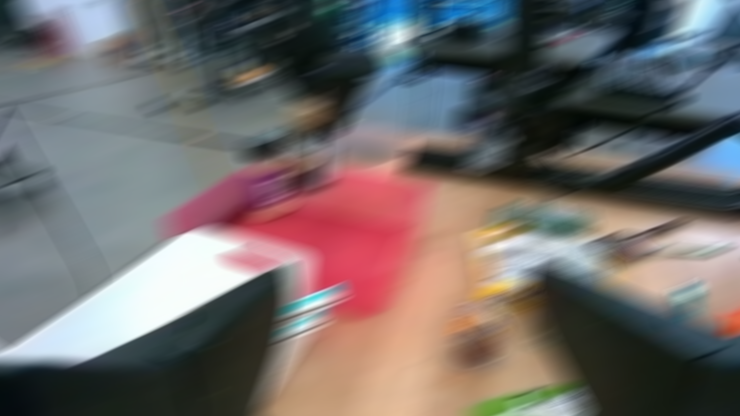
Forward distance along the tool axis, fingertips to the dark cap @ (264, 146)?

372 millimetres

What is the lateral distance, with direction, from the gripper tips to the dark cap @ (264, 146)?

left by 148 millimetres

